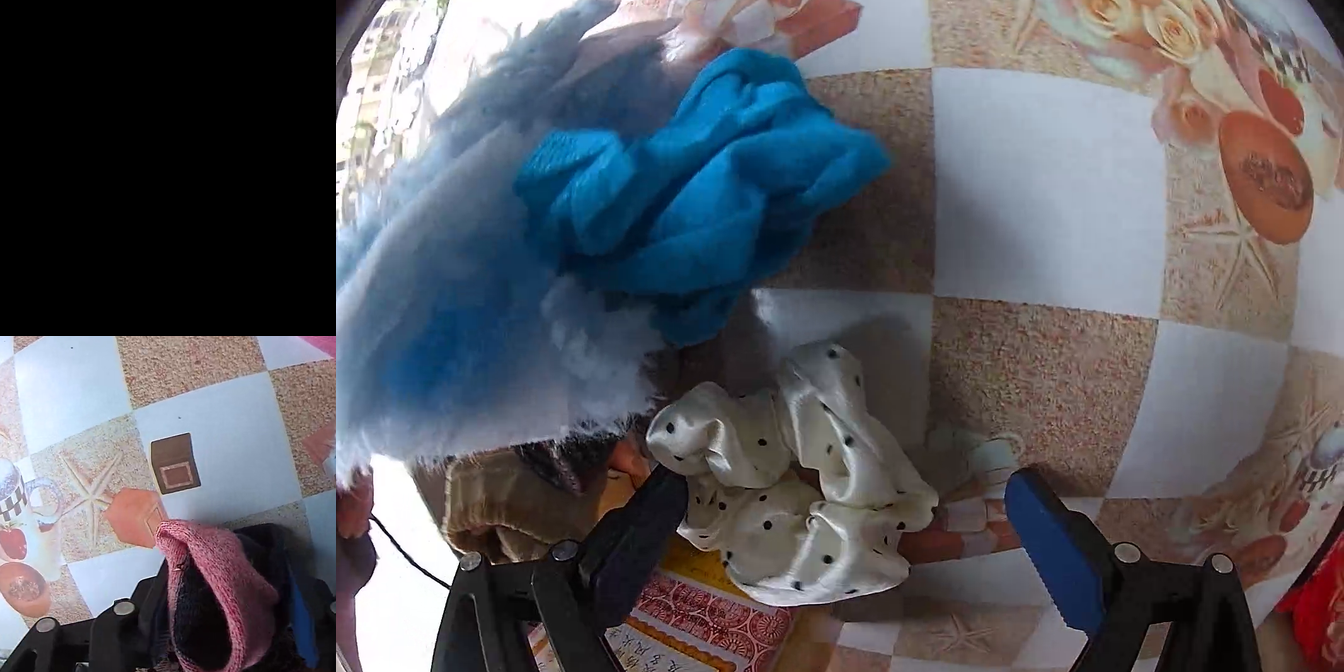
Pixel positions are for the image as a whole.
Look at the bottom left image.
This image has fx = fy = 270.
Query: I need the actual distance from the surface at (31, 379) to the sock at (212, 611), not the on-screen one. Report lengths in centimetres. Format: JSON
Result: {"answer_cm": 14.8}
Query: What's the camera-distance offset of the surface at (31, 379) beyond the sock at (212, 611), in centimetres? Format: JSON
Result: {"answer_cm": 3.0}
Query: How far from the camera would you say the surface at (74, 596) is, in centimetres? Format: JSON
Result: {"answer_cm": 15.2}
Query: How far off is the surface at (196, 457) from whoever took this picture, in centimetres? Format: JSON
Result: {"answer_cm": 12.2}
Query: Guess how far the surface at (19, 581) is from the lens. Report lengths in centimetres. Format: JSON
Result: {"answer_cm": 15.9}
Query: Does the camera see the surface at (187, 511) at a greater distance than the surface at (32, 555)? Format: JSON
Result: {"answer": false}
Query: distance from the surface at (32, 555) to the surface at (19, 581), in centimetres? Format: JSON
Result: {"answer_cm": 2.7}
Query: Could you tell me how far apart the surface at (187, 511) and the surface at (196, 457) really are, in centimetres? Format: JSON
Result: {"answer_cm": 2.6}
